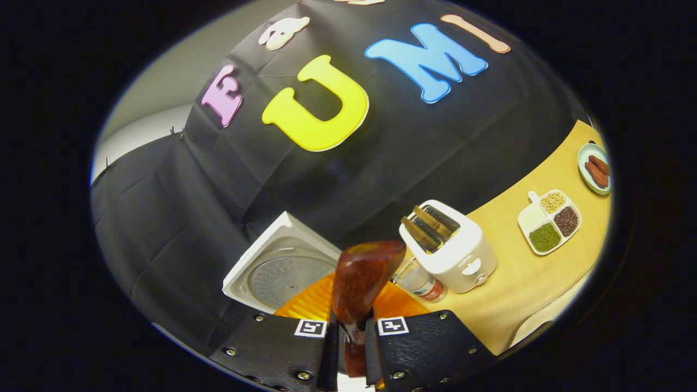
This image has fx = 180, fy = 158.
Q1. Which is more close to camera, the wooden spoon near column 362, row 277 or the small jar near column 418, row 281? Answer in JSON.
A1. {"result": "wooden spoon"}

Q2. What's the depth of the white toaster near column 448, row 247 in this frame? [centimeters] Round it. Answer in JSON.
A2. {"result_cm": 25}

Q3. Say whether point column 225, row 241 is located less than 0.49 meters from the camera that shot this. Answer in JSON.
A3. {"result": false}

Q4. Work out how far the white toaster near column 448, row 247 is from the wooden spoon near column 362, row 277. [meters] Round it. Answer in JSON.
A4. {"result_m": 0.25}

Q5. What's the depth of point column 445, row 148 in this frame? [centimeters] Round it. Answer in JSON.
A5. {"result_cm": 43}

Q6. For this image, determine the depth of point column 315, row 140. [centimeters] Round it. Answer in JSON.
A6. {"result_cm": 50}

